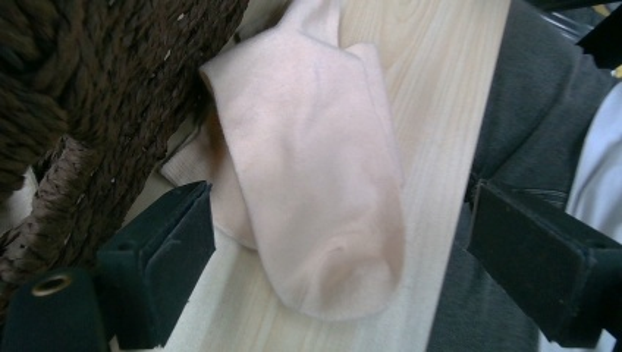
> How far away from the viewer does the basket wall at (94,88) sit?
Relative to the camera, the basket wall at (94,88) sits at a depth of 8.1 centimeters.
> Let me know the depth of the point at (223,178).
The estimated depth of the point at (223,178) from the camera is 16.0 centimeters.
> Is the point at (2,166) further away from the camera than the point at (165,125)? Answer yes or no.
No.
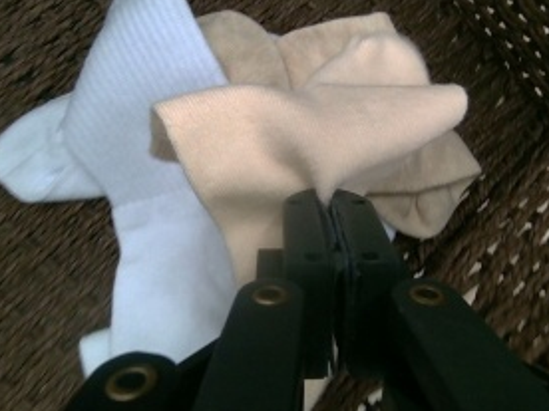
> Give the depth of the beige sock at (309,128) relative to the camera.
The scene depth at the beige sock at (309,128) is 11.8 centimeters.
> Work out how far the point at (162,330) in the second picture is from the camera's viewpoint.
The image puts the point at (162,330) in the second picture at a depth of 18.1 centimeters.
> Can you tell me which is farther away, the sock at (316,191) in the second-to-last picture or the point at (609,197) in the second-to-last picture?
Measured from the camera, the farther of the sock at (316,191) in the second-to-last picture and the point at (609,197) in the second-to-last picture is the point at (609,197) in the second-to-last picture.
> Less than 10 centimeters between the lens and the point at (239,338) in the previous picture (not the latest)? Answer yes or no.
No.
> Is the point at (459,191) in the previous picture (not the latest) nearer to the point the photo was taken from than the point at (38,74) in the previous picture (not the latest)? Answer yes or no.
No.
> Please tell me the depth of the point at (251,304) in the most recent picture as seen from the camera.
Measured from the camera, the point at (251,304) in the most recent picture is 6.9 centimeters away.
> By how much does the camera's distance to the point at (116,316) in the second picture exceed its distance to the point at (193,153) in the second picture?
From the viewpoint, the point at (116,316) in the second picture is farther than the point at (193,153) in the second picture by approximately 7.2 centimeters.
